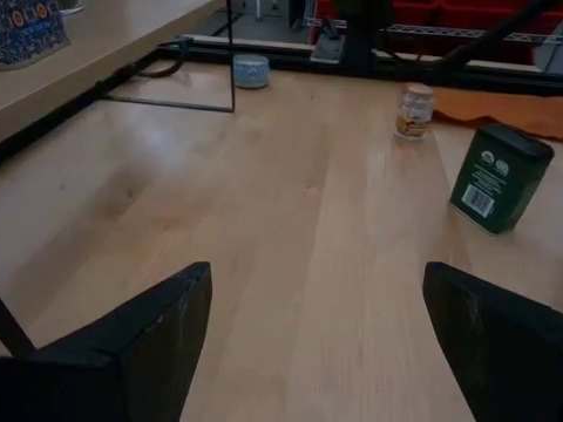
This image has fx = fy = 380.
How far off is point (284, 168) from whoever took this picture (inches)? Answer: Roughly 16.7 in from the viewpoint.
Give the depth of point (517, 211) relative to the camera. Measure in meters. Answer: It's 0.328 m away.
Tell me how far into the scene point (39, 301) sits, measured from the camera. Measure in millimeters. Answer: Around 274 mm.
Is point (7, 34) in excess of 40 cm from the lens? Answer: no
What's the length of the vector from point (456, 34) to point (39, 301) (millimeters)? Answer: They're about 1966 mm apart.
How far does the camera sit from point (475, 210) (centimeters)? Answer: 35.1 cm from the camera.
